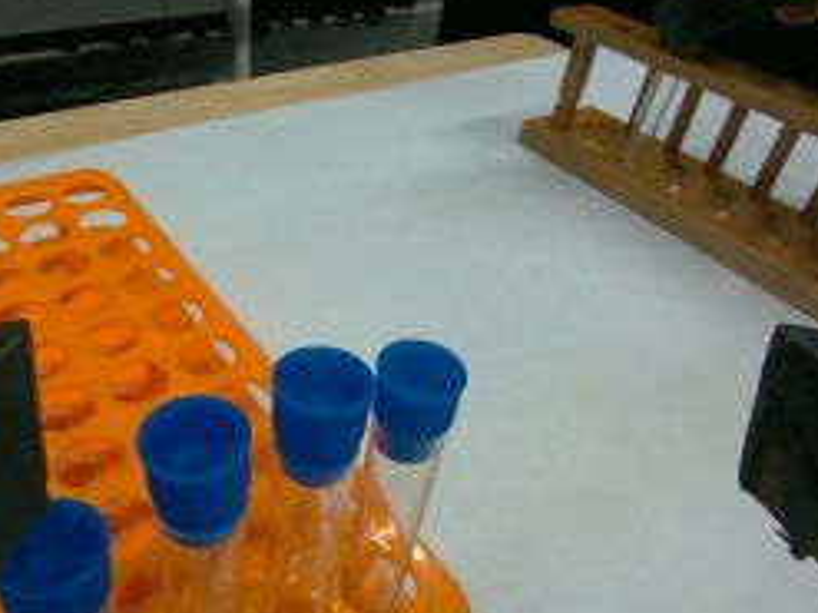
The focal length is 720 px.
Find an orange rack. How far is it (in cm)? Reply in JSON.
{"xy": [44, 250], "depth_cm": 26.0}
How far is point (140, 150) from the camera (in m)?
0.43
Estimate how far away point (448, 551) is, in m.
0.23
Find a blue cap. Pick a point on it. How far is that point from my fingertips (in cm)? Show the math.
Where the fingertips would meet: at (385, 370), depth ≈ 11.4 cm
Blue cap: at (193, 432), depth ≈ 10.7 cm
Ahead = object depth - fingertip depth = 10.7 - 11.4 = -0.7 cm
Right of the fingertips ≈ -2.9 cm
Down from the fingertips ≈ 0.9 cm
Straight-line distance = sqrt(ahead^2 + right^2 + down^2) = sqrt((-0.7)^2 + (-2.9)^2 + 0.9^2) = 3.1 cm
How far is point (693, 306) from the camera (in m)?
0.35
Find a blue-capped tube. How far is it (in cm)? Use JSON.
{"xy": [418, 366], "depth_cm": 13.2}
